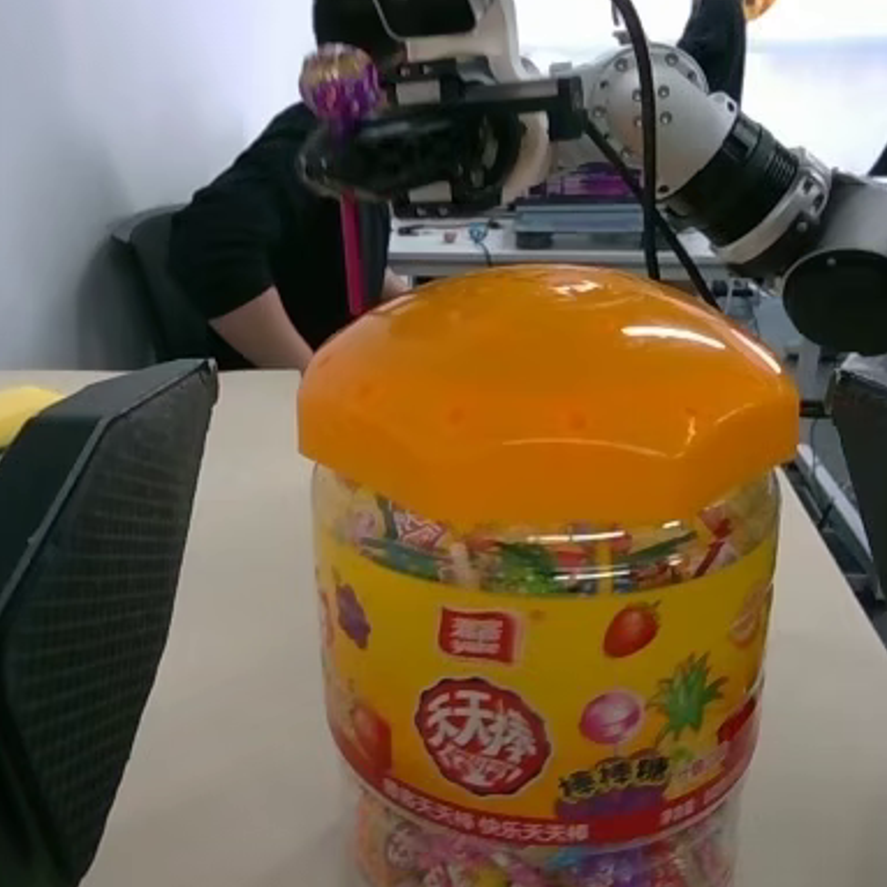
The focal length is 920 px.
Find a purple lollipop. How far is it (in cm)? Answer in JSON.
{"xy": [341, 79], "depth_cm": 30.9}
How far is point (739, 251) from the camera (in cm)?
44.2
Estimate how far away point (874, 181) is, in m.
0.44
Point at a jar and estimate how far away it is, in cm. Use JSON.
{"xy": [543, 633], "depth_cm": 21.5}
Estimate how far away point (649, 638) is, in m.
0.22
